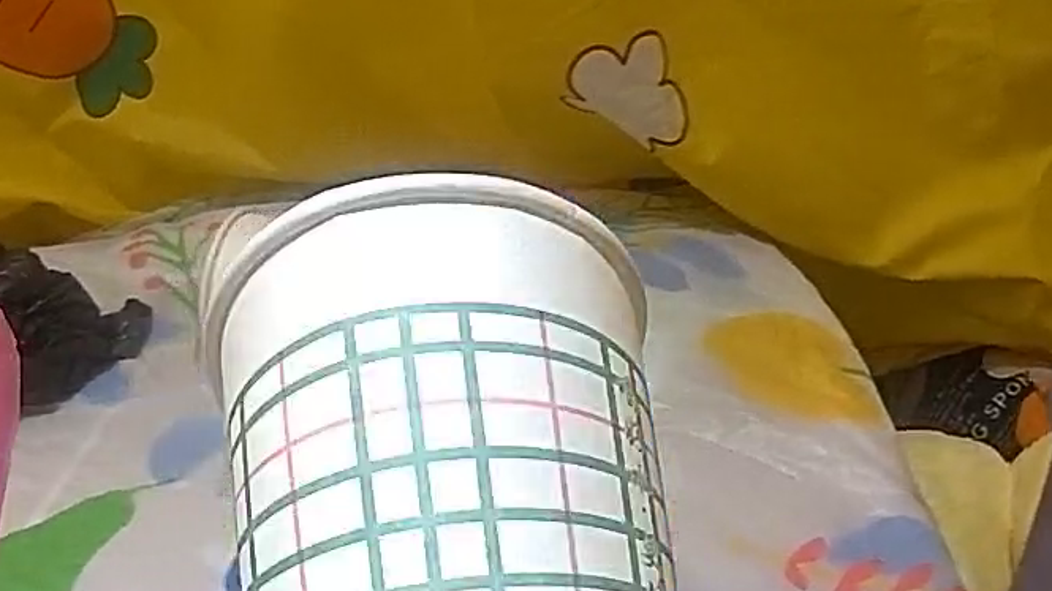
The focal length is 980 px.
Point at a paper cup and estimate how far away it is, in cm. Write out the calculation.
Location: (418, 351)
Edge pixels: (238, 557), (663, 508)
Size in the image = √((663 − 238)² + (557 − 508)²) = 428 px
True size ≈ 4.9 cm
Depth = focal length × true size ÷ size in the image = 980 × 4.9 ÷ 428 = 11.2 cm
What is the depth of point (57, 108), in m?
0.535
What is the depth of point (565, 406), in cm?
11.0
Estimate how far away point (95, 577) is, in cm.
31.2
